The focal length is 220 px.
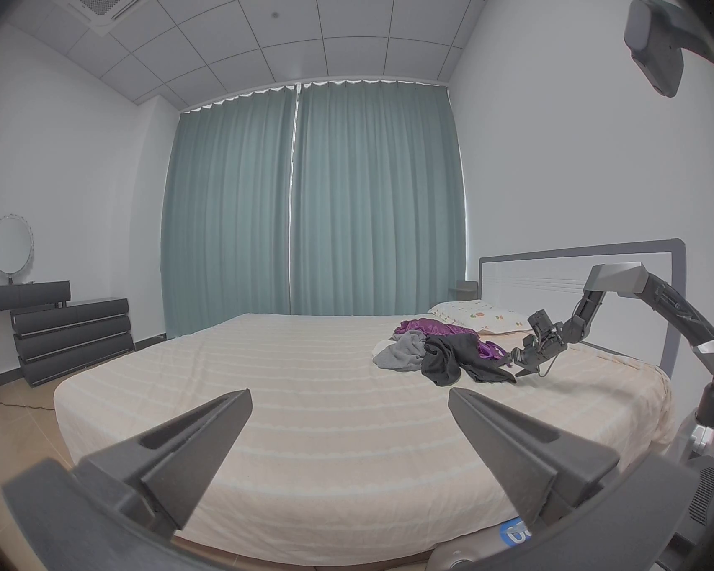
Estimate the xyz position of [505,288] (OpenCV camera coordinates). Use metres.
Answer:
(1.016, 0.019, 1.312)

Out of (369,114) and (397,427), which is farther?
(369,114)

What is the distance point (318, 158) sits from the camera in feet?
6.245

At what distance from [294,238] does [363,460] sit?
6.190 ft

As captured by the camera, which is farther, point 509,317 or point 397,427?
point 509,317

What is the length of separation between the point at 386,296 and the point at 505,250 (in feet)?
3.496

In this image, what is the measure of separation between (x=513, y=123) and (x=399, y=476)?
1.879 meters

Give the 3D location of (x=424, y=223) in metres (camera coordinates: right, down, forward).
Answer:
(0.635, -0.582, 1.958)

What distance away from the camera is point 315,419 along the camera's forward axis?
17.23 inches

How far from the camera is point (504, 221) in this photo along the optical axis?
1.344 metres

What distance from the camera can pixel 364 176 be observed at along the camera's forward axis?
1.920m

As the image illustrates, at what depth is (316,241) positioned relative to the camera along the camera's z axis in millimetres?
1952

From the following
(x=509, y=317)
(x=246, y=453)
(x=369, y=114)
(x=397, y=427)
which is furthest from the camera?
(x=369, y=114)

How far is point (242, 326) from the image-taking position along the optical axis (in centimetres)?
126.4

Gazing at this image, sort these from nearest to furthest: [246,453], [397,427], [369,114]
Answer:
[246,453] → [397,427] → [369,114]

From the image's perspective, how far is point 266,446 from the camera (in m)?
0.337

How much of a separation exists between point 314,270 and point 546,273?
5.727ft

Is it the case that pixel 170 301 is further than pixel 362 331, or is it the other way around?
pixel 170 301

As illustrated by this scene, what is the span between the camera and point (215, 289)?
197.8cm

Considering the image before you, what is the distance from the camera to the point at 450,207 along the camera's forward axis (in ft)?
6.424

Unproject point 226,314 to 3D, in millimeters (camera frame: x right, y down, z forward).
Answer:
(-1333, 291, 1990)

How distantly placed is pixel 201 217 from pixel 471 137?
2802 millimetres

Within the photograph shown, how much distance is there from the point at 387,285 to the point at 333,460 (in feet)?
5.643
